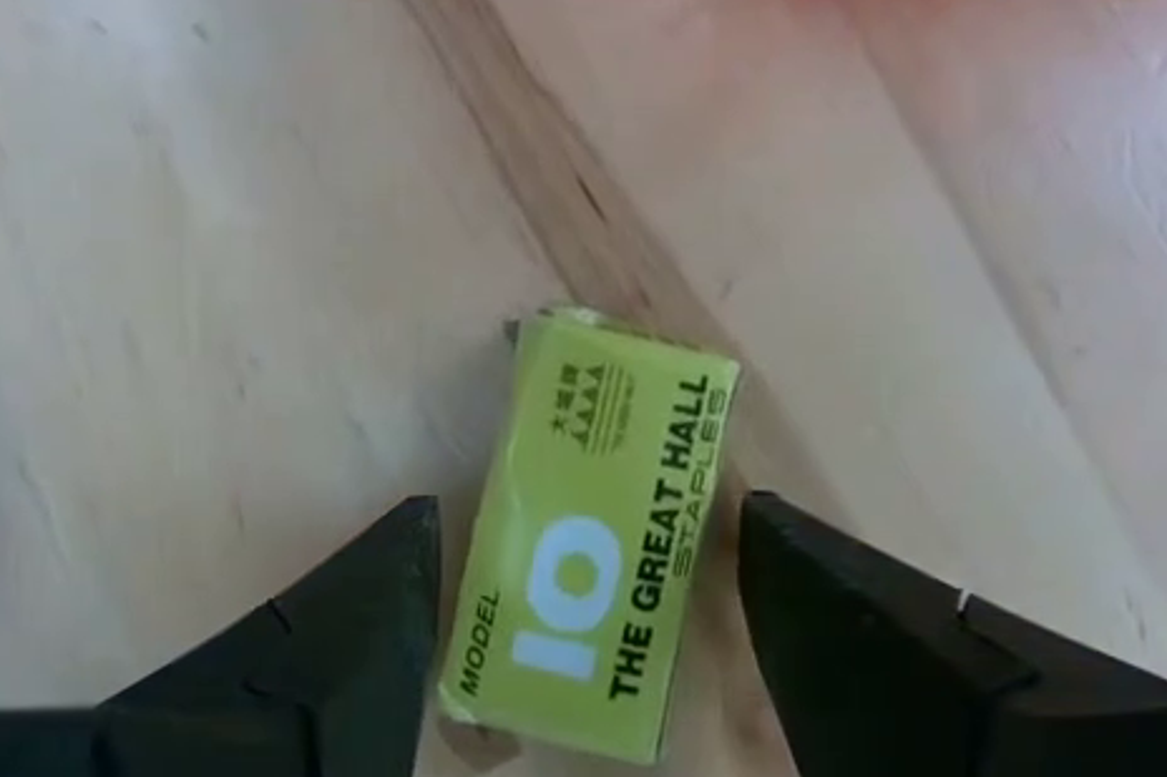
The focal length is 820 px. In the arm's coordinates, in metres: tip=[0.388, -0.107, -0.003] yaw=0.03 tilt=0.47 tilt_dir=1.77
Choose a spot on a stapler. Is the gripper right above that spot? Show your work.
Stapler: pixel (597, 544)
Going straight down, the gripper lands at: (607, 542)
Offset right in the image ≈ -0.002 m
Offset up in the image ≈ 0.000 m
Image right, in the arm's axes = (cos(yaw), sin(yaw)) = (cos(0.03), sin(0.03)) = (1.000, 0.030)
Image up, in the arm's axes = (-sin(yaw), cos(yaw)) = (-0.030, 1.000)
Move = offset right × image right + offset up × image up = -0.002 × (1.000, 0.030) + 0.000 × (-0.030, 1.000) = (-0.002, 0.000) m
Goal = tip + move = (0.388, -0.107) + (-0.002, 0.000) = (0.386, -0.107) m
Length of the move = √((-0.002)² + 0.000²) = 0.002 m
Lined up (within 0.02 m)? 0.002 < 0.02, so yes
